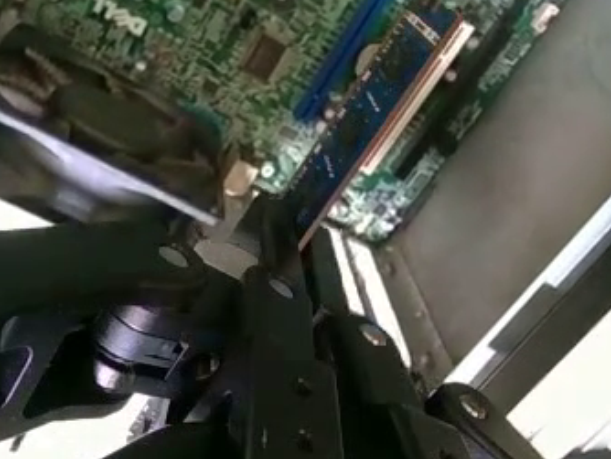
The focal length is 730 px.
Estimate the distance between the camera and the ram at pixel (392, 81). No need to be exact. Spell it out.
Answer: Fifteen centimetres.
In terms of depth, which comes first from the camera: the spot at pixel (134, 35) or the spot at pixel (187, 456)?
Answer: The spot at pixel (187, 456).
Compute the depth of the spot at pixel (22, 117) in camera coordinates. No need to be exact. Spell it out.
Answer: Twenty-two centimetres.
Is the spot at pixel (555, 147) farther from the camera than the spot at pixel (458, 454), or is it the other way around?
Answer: The spot at pixel (555, 147).
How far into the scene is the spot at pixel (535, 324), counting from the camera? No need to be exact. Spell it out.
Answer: Twenty-six centimetres.
